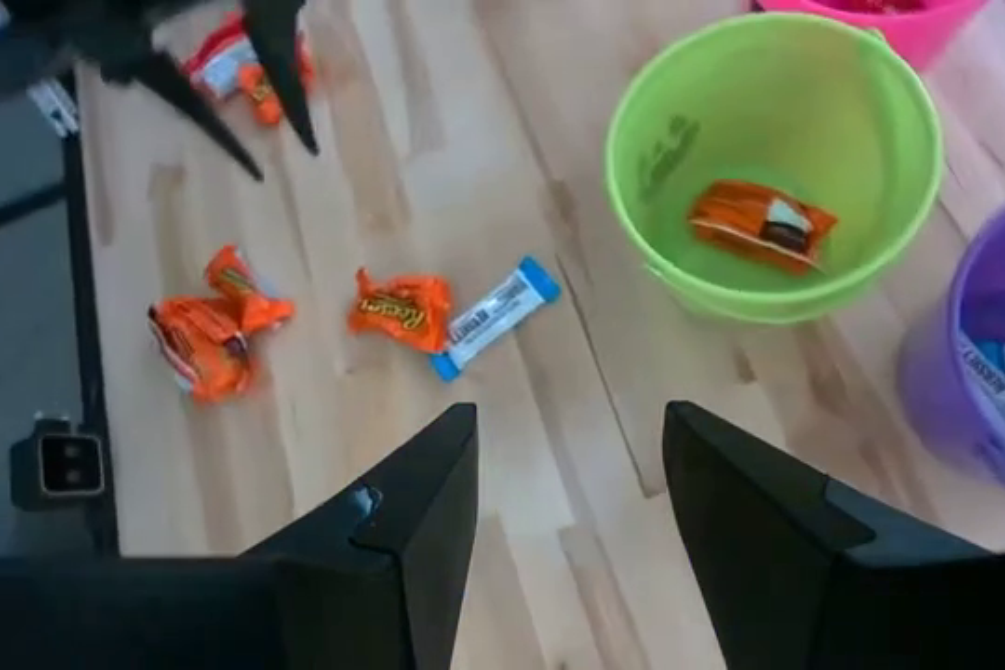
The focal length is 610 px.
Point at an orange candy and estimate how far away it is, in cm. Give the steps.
Pixel: (402, 306)
Edge pixels: (353, 306), (449, 316)
Size in pixels = √((449 − 353)² + (316 − 306)²) = 97 px
Actual size ≈ 6.8 cm
Depth = focal length × actual size ÷ size in pixels = 610 × 6.8 ÷ 97 = 42.8 cm
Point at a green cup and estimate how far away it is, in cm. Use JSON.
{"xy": [778, 103], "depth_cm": 33.7}
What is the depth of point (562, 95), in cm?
44.0
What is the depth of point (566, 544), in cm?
36.4
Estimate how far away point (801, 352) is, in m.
0.361
